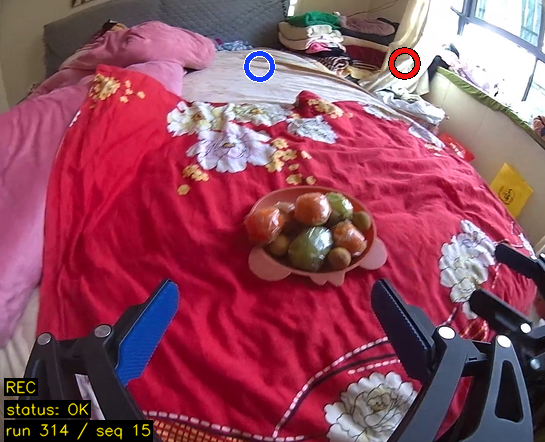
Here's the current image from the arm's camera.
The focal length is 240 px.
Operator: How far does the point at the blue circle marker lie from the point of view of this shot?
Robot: Roughly 96.4 centimeters from the viewpoint.
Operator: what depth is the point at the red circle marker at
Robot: Roughly 121.2 centimeters.
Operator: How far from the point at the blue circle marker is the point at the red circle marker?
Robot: Best guess: 107.7 centimeters.
